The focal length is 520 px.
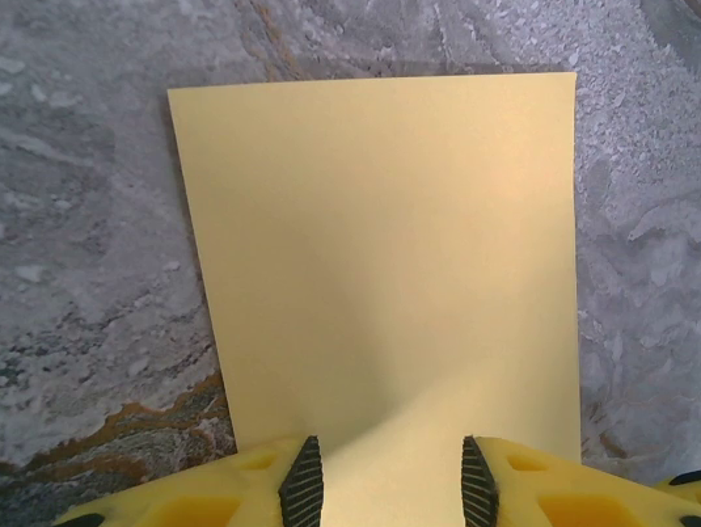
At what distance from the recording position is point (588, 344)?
0.462 feet

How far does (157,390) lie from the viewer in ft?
0.259

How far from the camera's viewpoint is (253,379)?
0.087 m

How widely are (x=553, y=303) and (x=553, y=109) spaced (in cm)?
4.8

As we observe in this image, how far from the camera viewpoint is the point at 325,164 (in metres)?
0.089

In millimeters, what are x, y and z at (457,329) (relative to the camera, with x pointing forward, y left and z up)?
(112, -24, -15)

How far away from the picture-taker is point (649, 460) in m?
0.170

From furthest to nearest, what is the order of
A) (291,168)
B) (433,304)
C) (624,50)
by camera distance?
(624,50)
(433,304)
(291,168)

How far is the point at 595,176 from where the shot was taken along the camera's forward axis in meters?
0.134

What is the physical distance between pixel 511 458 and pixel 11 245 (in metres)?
0.076

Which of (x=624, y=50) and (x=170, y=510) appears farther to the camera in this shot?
(x=624, y=50)

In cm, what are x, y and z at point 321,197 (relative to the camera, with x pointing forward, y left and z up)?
(9.0, 0.5, 1.1)

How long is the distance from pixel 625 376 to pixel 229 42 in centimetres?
14.6

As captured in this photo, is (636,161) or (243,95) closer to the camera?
(243,95)

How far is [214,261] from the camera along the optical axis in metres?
0.081

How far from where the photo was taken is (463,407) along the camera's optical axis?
0.115 meters
